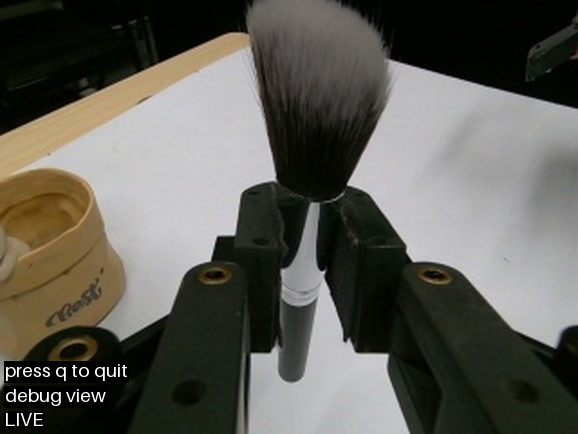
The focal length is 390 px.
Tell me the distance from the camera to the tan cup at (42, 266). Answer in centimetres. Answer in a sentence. Along the camera's viewing axis, the tan cup at (42, 266) is 18.1 centimeters out.
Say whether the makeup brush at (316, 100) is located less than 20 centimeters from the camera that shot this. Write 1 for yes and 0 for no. 1
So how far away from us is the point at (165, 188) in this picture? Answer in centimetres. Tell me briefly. The point at (165, 188) sits 32.4 centimeters from the camera.
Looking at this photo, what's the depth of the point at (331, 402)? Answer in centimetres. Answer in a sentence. The estimated depth of the point at (331, 402) from the camera is 21.1 centimeters.
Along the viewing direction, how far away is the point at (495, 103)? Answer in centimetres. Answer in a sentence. The estimated depth of the point at (495, 103) from the camera is 46.1 centimeters.
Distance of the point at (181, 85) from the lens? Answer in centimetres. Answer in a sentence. Seen from the camera, the point at (181, 85) lies at a depth of 44.8 centimeters.
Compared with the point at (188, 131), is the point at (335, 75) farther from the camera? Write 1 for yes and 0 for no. 0
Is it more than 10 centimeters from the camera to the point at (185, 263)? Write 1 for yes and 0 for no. 1
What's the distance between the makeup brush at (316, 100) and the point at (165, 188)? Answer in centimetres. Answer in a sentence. The distance from the makeup brush at (316, 100) to the point at (165, 188) is 27.2 centimeters.
